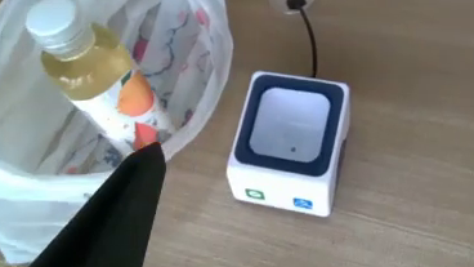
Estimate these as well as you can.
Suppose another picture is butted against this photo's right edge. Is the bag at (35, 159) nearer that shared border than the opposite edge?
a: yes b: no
b: no

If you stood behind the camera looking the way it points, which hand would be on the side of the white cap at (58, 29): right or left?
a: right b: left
b: left

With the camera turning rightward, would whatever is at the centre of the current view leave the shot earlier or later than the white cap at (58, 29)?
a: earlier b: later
b: later

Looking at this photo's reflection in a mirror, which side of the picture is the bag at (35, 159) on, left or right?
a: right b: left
a: right

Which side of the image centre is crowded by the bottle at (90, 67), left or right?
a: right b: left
b: left

